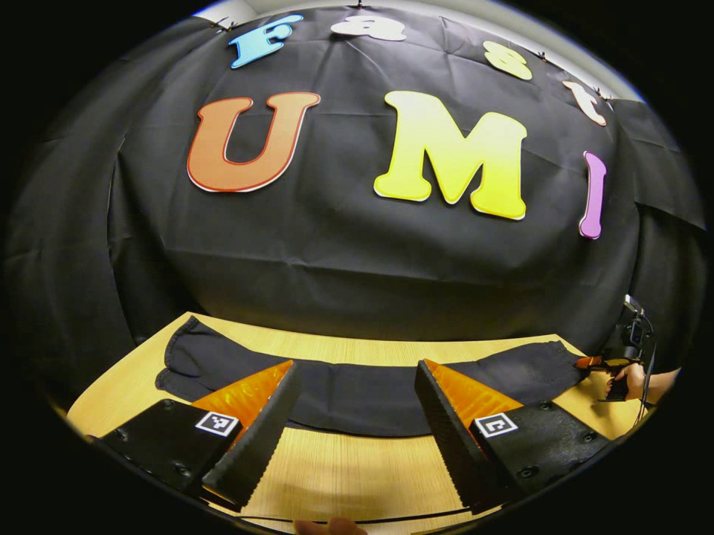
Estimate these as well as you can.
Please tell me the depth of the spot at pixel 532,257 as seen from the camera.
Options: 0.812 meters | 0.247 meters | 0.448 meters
0.448 meters
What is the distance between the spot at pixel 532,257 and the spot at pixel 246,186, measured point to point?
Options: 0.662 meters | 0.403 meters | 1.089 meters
0.662 meters
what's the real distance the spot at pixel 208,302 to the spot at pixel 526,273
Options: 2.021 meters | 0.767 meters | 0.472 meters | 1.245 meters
0.767 meters
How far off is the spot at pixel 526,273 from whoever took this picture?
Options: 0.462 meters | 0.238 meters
0.462 meters
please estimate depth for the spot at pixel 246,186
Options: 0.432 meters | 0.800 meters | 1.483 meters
0.432 meters
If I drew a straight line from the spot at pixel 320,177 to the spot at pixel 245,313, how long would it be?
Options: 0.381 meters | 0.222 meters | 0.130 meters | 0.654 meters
0.381 meters
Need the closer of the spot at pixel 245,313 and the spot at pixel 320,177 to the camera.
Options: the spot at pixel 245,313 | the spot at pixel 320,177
the spot at pixel 320,177
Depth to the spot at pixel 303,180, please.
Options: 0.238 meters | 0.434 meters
0.434 meters
